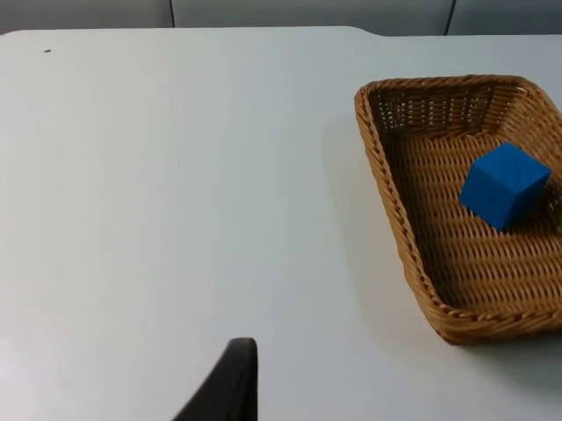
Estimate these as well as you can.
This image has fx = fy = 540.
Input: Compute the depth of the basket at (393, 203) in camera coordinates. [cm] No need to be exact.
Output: roughly 45 centimeters
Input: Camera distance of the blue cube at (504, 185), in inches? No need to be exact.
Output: roughly 18 inches
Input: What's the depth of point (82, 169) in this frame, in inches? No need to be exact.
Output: roughly 22 inches
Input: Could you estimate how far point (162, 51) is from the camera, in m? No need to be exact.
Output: roughly 0.71 meters
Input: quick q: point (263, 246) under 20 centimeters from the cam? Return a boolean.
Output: false
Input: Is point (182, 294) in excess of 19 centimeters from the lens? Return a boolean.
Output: true
